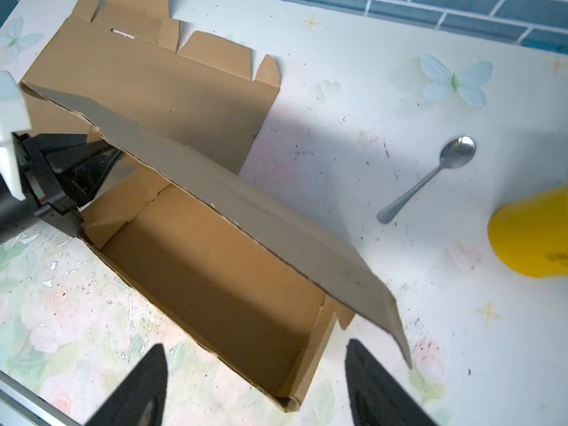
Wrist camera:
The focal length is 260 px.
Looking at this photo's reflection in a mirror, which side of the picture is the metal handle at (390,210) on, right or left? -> left
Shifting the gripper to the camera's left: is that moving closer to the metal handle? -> no
